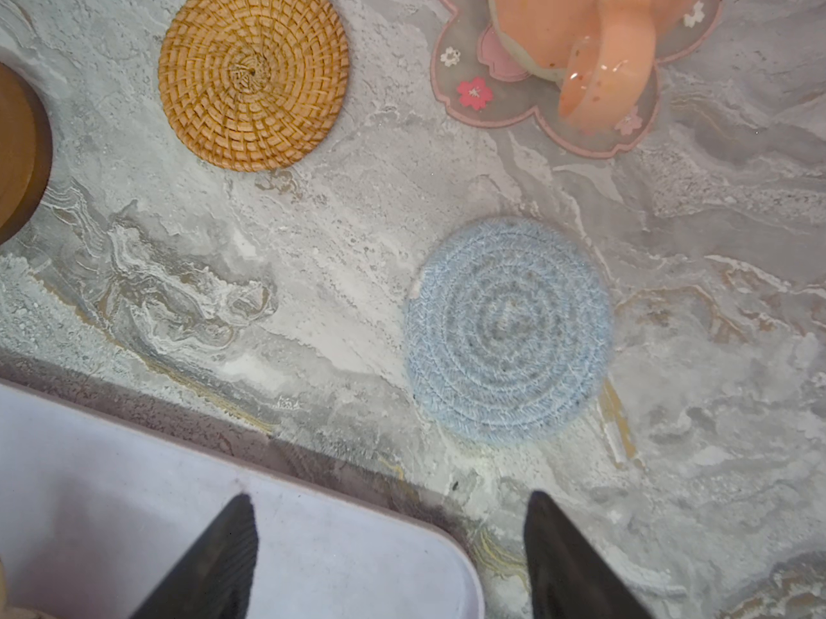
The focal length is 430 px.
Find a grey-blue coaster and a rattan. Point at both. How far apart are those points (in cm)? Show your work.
Grey-blue coaster: at (509, 322), depth ≈ 22.2 cm
Rattan: at (252, 74), depth ≈ 23.9 cm
Difference in the image plane ≈ 18.6 cm
Depth difference = 23.9 - 22.2 = 1.7 cm
Distance = sqrt(difference in the image plane^2 + depth difference^2) = sqrt(18.6^2 + 1.7^2) = 18.7 cm
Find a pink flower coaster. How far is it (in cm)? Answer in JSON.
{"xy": [488, 92], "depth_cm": 23.1}
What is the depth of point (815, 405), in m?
0.213
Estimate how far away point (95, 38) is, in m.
0.251
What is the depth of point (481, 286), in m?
0.224
